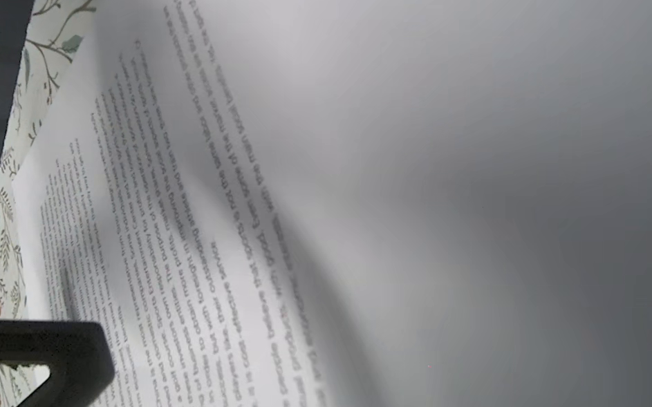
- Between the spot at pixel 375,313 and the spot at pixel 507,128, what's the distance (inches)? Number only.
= 1.7
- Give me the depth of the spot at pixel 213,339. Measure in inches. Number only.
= 5.4
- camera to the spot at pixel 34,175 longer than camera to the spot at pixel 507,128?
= yep
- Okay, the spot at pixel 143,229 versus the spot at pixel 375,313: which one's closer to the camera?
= spot at pixel 375,313
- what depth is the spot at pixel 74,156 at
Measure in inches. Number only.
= 8.0
